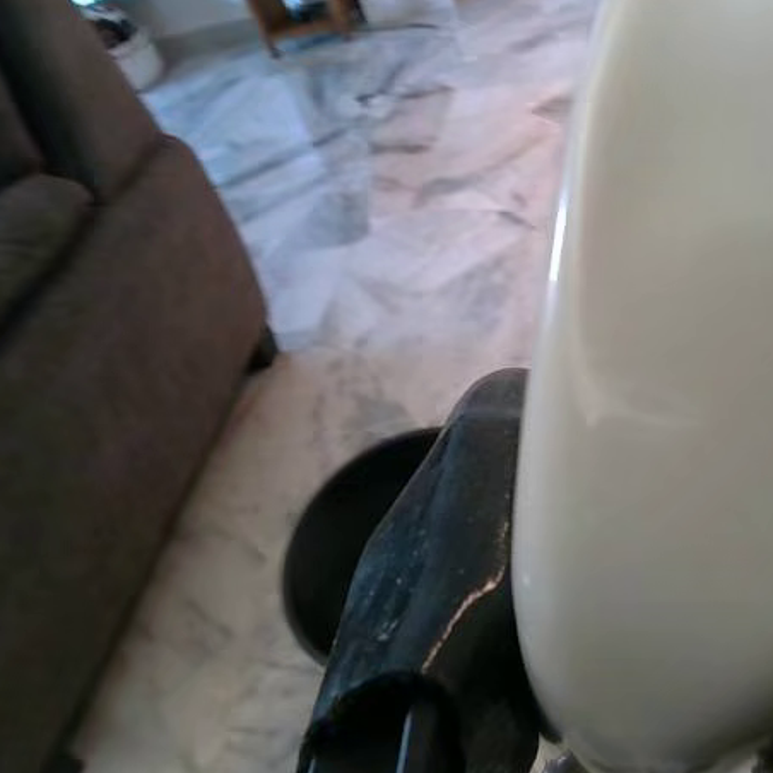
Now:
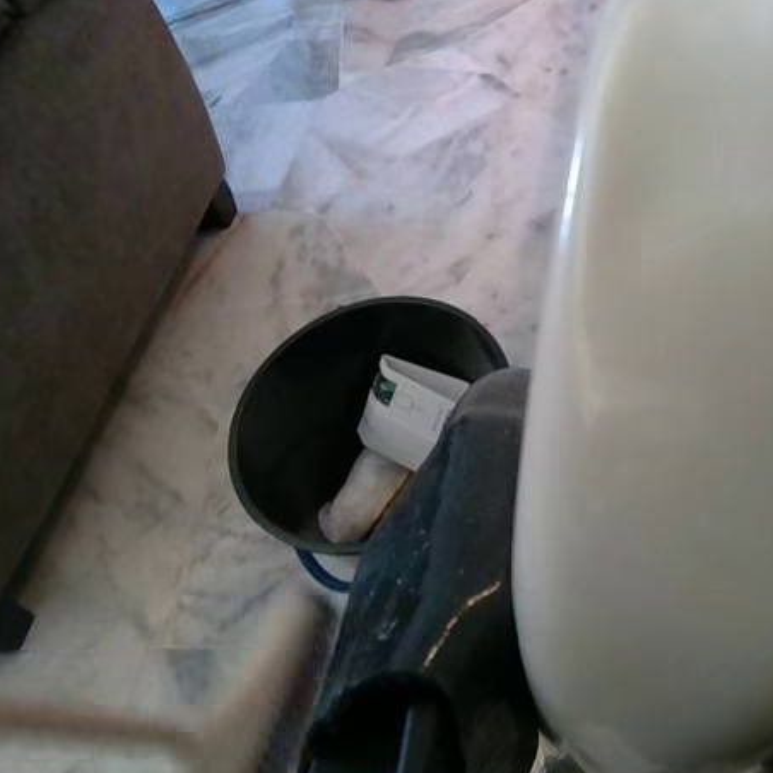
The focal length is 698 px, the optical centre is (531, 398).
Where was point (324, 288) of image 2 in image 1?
[363, 418]
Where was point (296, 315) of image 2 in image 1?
[337, 446]
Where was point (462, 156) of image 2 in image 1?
[486, 287]
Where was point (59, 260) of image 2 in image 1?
[122, 410]
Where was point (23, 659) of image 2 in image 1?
out of view
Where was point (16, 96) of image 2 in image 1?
[93, 270]
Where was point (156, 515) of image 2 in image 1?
[206, 651]
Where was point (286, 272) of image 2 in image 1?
[326, 405]
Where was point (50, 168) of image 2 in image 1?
[119, 329]
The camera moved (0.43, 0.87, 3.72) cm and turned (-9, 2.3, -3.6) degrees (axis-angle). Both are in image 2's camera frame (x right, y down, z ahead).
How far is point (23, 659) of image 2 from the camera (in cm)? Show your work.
In image 1: out of view, so can't triangulate
Depth by eye ~ 86.5 cm
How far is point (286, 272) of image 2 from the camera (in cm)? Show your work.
In image 1: (326, 405)
Lens distortion: small
With the camera's turn undone = (326, 405) rotated by (9, -2.3, 3.6) degrees = (296, 280)
Disparity in x = 296 - 286 = 10 px
Pixels from centre = 296 - 531 = -235 px
Depth = (focal length * move right - pixels from centre * move ahead) / disparity = (698 * 0.43 - (-235) * 3.72) / 10 = (300.14 - (-874.2)) / 10 = 1174.34 / 10 = 117.4 cm
